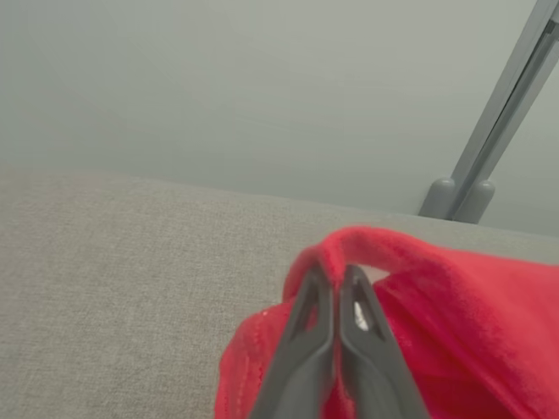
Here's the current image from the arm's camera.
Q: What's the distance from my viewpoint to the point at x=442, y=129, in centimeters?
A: ~59.3 centimeters
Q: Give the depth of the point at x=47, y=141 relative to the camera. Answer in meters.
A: ~0.622 meters
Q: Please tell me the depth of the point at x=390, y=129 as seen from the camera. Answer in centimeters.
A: ~59.4 centimeters
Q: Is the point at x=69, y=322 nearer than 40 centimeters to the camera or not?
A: yes
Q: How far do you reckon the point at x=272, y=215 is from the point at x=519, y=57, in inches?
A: ~17.2 inches
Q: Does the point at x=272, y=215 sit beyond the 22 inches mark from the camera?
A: no
